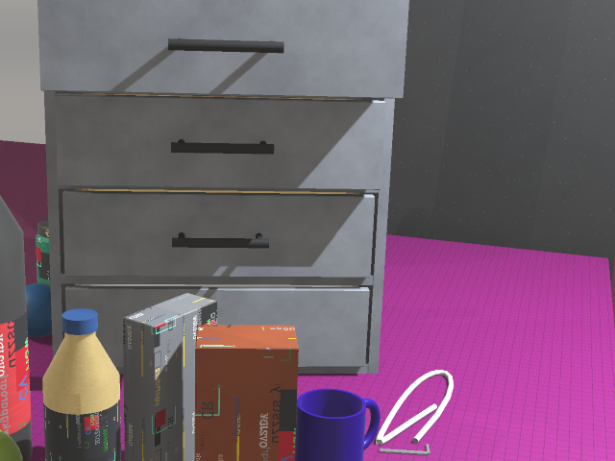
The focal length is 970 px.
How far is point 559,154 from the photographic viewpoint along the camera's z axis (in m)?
1.731

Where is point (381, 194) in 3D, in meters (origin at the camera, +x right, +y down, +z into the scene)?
(0.087, -0.043, 1.150)

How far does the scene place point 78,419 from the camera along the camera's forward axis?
2.677 ft

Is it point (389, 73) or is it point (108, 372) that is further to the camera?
point (389, 73)

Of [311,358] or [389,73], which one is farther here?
[311,358]

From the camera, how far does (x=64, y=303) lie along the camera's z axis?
117.1 centimetres

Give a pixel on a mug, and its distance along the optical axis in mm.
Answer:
[333,431], 906 mm

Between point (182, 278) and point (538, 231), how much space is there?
848 millimetres

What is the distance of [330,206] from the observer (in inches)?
44.70

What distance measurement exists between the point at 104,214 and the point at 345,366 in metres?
0.347

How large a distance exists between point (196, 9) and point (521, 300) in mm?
789

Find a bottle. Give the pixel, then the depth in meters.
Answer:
(82,396), 0.811 meters

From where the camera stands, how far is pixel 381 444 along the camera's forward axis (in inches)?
40.46

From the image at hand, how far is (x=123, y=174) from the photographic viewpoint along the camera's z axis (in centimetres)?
106.6

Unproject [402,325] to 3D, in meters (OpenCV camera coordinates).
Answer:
(0.135, 0.135, 1.381)

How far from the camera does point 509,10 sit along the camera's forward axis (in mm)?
1694

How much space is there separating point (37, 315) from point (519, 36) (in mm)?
965

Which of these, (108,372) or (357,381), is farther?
(357,381)

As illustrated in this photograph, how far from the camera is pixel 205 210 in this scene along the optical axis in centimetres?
112.2
